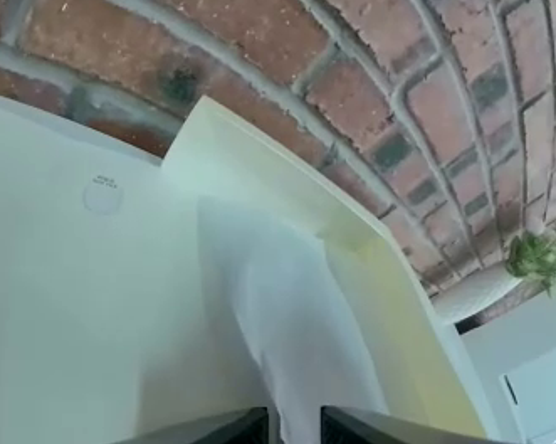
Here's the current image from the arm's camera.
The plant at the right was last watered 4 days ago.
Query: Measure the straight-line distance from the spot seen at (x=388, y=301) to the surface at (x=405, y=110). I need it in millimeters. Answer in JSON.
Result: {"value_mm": 166}
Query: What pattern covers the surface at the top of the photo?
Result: It has a pattern of reddish bricks separated by grey mortar lines.
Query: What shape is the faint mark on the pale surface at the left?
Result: Roughly circular
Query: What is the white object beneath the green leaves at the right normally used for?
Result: It is normally used for holding a plant.
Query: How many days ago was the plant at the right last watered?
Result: It was last watered 4 days ago.
